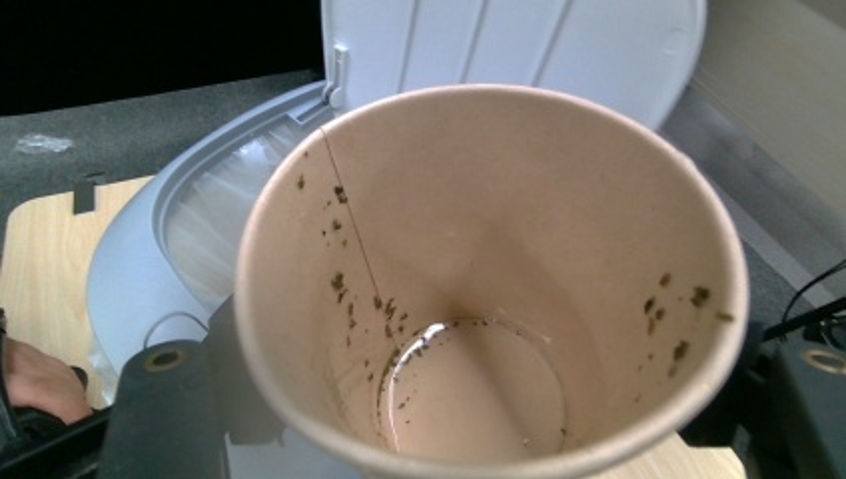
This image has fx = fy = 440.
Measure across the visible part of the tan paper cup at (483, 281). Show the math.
True size ≈ 7.7 cm
Endpoints: (236, 281), (747, 281)
Size in the image = 747 - 236 = 511 px
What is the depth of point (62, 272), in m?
0.44
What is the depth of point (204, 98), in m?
1.57
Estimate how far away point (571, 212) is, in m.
0.11
